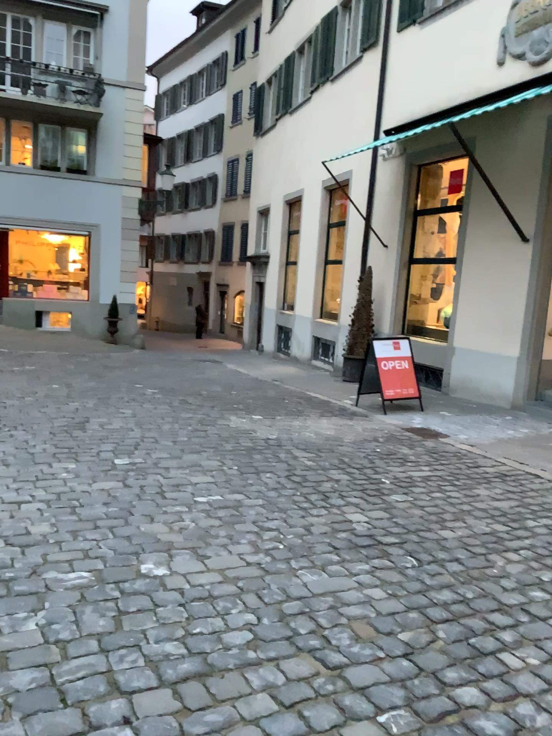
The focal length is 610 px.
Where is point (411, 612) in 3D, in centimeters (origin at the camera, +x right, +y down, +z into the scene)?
(58, 108, 260)

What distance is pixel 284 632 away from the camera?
236 cm

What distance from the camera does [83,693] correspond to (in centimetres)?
189

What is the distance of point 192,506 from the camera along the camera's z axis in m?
3.68

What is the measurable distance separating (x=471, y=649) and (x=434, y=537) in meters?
1.17

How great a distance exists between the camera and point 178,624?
234cm

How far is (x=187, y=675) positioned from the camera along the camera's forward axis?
2.03m

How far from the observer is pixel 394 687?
2.09 meters

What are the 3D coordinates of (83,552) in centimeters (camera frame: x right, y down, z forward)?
(-90, 91, 287)

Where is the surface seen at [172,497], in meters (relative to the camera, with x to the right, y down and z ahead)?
(-0.64, 0.86, 3.79)

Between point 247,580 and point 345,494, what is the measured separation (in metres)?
1.54

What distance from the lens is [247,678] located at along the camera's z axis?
2047 mm

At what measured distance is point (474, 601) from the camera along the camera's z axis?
2.76 metres

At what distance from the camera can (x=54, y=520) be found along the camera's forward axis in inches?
127

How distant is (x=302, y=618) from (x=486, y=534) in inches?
64.5
